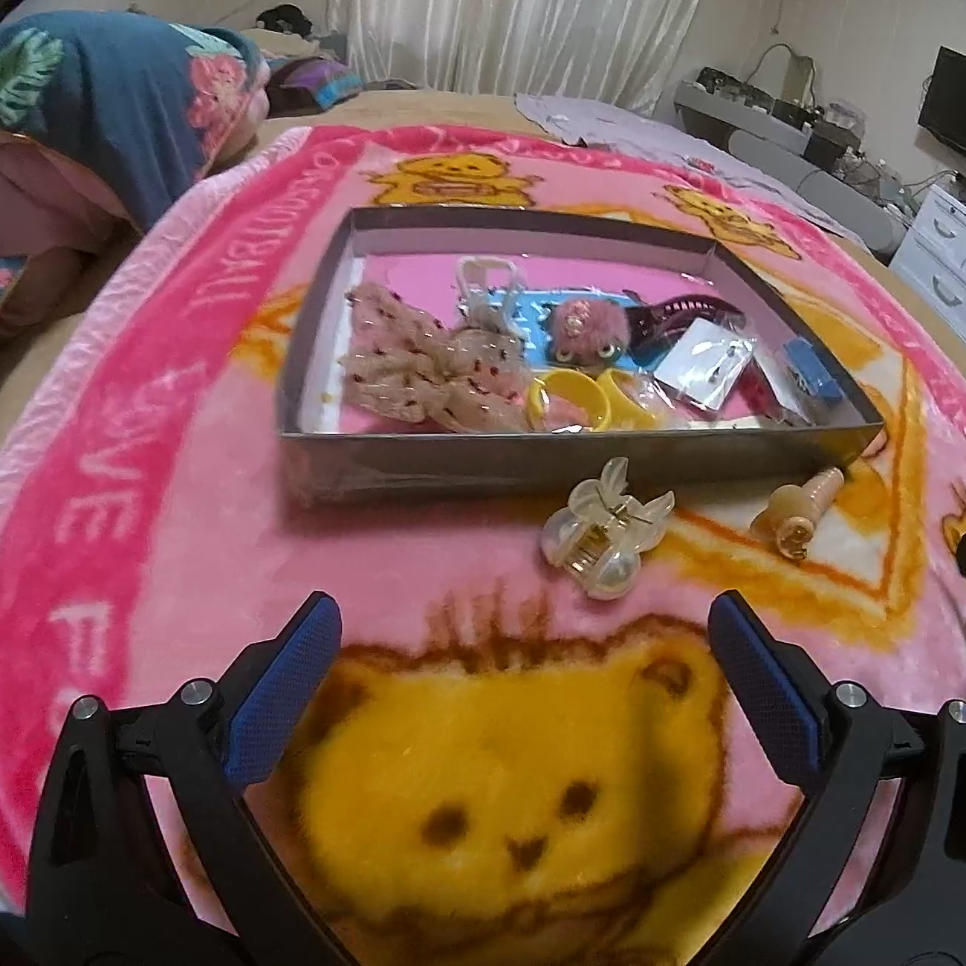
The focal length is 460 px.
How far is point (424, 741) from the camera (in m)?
0.12
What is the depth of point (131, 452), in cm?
16.0
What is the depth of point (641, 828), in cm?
10.4
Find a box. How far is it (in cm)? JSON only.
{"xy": [522, 461], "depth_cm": 15.9}
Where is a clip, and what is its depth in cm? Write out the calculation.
Location: (600, 539)
Endpoints: (567, 499), (642, 554)
Size in pixels = √((642 - 567)² + (554 - 499)²) = 93 px
Real size ≈ 3.2 cm
Distance from the camera = focal length × real size / size in pixels = 460 × 3.2 / 93 = 15.8 cm
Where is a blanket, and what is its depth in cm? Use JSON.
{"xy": [173, 521], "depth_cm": 14.4}
